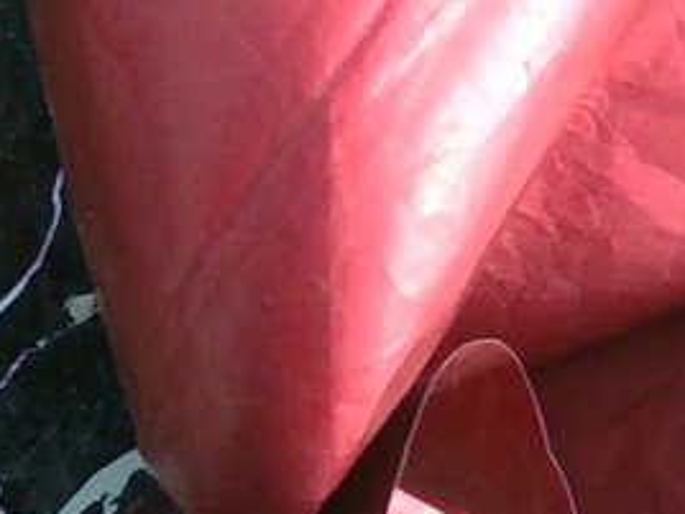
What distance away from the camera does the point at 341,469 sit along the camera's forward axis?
8.5 cm

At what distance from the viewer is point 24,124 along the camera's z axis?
10.3 centimetres

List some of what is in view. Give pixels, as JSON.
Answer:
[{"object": "red paper", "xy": [389, 47]}]

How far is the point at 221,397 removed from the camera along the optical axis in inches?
3.21

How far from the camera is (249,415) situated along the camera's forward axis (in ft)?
0.27

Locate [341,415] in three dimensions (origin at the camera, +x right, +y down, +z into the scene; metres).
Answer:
(0.000, 0.012, 0.081)

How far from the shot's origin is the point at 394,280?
0.08m

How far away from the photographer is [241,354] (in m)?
0.08

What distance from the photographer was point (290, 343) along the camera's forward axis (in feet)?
0.26

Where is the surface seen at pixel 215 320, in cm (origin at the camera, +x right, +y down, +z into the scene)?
(-0.9, 0.5, 7.9)

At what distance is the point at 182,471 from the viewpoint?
3.46 inches
